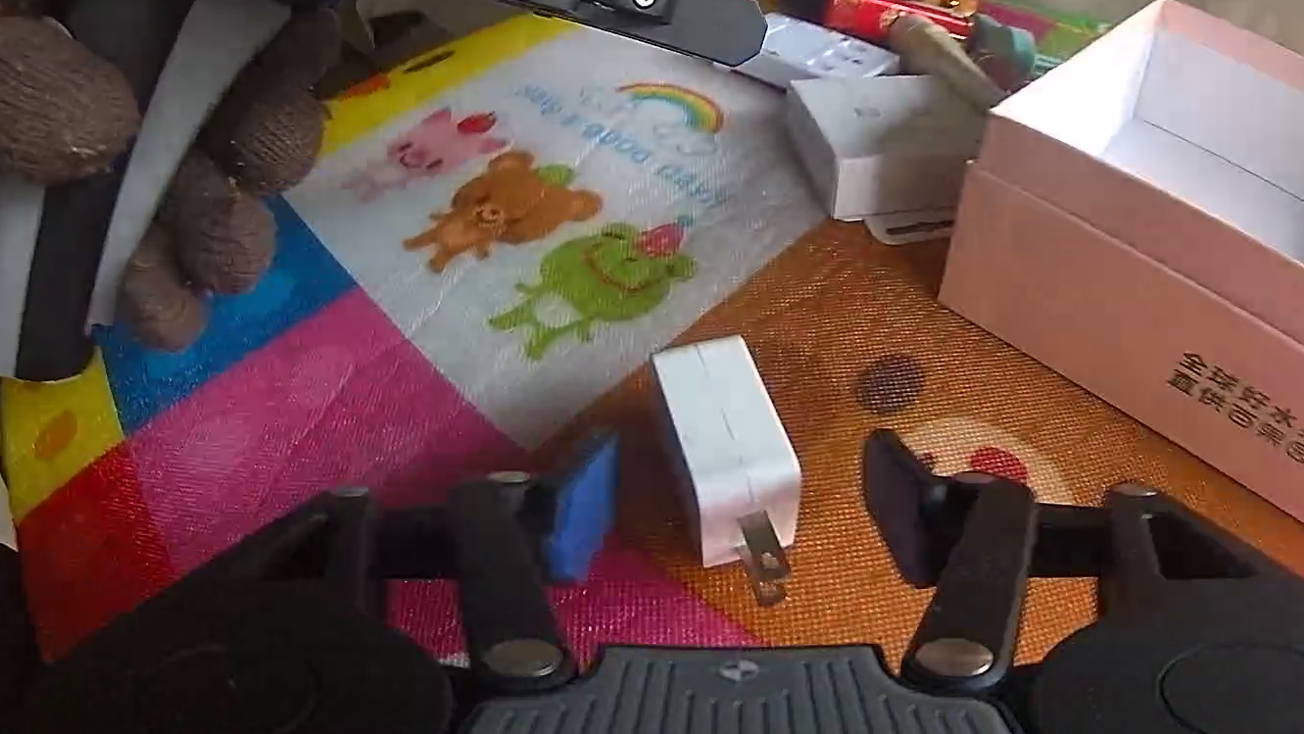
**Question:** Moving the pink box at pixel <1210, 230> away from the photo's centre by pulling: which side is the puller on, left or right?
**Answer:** right

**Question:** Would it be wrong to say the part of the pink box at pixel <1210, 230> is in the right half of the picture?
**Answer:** no

